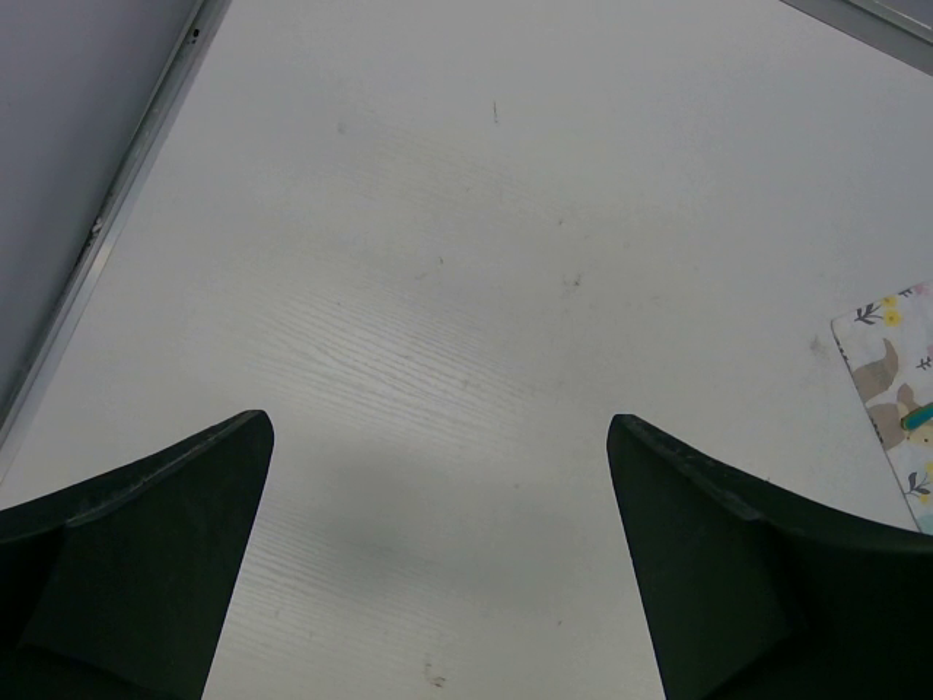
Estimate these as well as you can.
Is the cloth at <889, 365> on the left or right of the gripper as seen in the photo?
For the cloth at <889, 365>, it's right.

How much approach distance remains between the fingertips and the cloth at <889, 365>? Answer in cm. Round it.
Around 19 cm forward.

